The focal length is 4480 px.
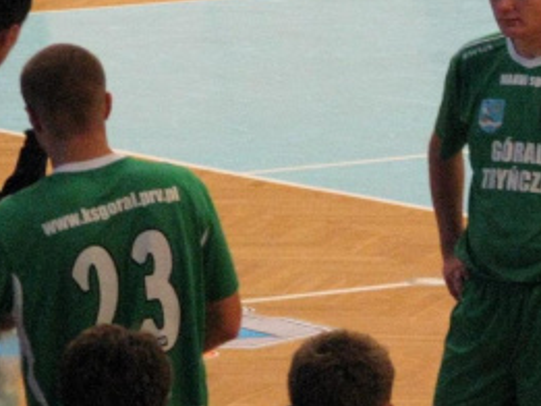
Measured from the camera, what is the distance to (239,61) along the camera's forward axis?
29085 mm

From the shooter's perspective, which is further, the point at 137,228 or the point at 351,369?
the point at 137,228

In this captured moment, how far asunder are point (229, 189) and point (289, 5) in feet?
35.1

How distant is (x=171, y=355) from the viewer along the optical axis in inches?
370

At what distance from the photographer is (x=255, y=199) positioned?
72.3 feet

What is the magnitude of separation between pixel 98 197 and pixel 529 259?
2.17 m

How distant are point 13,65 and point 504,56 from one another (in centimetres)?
1842

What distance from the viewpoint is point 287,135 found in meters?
25.1

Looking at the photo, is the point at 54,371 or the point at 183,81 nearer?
the point at 54,371

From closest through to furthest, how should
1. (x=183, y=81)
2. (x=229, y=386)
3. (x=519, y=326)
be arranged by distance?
(x=519, y=326) → (x=229, y=386) → (x=183, y=81)

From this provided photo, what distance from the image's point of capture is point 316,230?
2088cm

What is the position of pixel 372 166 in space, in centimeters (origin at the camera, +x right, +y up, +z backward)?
(53, 19, -2343)

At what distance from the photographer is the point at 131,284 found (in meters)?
9.24

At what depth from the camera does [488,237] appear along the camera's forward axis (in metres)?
11.2

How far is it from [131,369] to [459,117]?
3.89 meters

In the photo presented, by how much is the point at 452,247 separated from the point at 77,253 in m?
2.88

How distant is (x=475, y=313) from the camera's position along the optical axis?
36.9 feet

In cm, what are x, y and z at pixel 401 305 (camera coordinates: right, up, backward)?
(53, -42, -1830)

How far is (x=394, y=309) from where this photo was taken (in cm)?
1818

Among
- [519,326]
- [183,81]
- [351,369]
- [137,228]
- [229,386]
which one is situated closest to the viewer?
[351,369]

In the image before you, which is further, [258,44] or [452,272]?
[258,44]

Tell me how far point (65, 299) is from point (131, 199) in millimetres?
247

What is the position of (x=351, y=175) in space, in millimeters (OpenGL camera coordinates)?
(416, 144, -23093)
